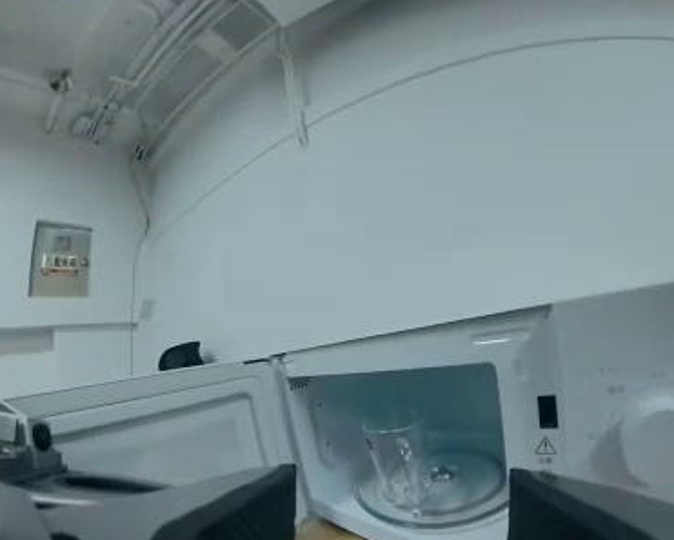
Say the depth of the cup at pixel (395, 462).
A: 248mm
B: 441mm
C: 783mm
D: 140mm
Answer: A: 248mm
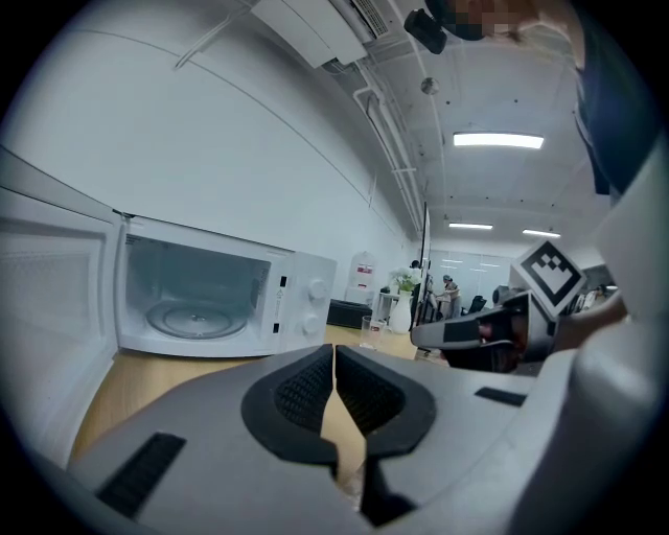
Say the depth of the cup at pixel (369, 330).
A: 245mm
B: 471mm
Answer: B: 471mm
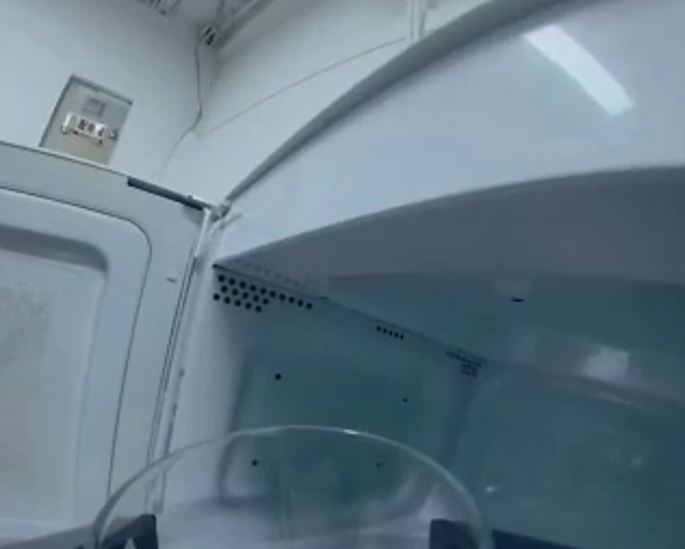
Say the depth of pixel (66, 343).
A: 202mm
B: 129mm
Answer: B: 129mm
